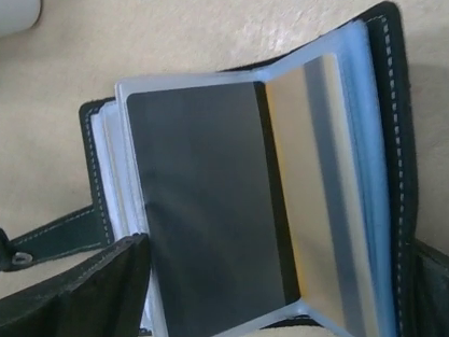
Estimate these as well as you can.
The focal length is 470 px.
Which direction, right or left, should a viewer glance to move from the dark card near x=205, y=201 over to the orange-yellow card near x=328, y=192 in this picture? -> right
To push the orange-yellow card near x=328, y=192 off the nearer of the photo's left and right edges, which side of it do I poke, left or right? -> left
